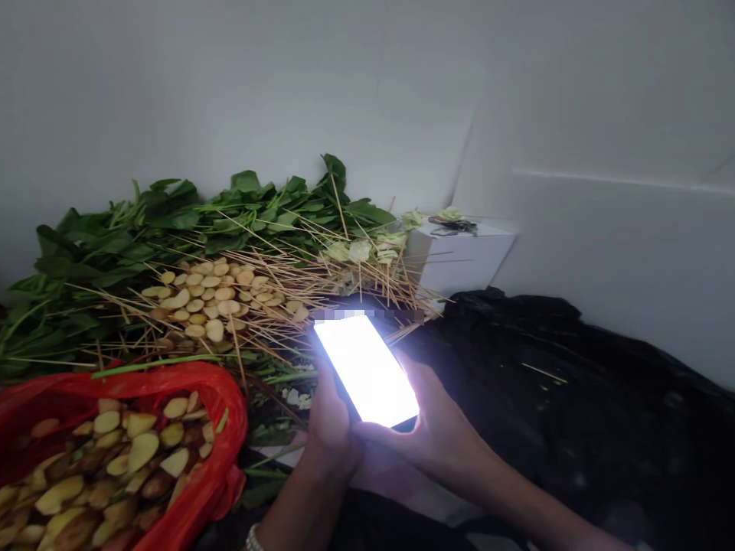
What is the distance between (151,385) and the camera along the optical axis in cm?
25.3

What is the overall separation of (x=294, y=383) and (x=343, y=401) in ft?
0.48

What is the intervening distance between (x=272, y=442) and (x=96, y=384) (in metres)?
0.24

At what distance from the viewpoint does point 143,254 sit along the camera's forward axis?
0.38m

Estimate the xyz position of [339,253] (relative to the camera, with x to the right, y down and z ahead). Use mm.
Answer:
(-67, -69, 566)

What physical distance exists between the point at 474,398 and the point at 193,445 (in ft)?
1.22

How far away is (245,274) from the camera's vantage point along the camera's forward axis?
402 mm

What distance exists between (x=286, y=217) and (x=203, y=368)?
0.38m

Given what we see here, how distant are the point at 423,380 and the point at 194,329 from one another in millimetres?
329

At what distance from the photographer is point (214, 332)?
343 millimetres

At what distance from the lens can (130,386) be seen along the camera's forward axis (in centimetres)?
25.0

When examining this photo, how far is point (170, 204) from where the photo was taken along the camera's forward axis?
0.39 m

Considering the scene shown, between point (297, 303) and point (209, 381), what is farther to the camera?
point (297, 303)

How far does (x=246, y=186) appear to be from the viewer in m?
0.49

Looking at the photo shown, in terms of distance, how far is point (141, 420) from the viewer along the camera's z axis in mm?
242

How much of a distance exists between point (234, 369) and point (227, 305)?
0.13m

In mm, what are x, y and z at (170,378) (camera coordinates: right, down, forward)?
(-243, 169, 259)

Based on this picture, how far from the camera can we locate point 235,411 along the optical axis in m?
0.25

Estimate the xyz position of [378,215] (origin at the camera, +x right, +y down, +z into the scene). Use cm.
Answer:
(2.2, -18.5, 57.7)
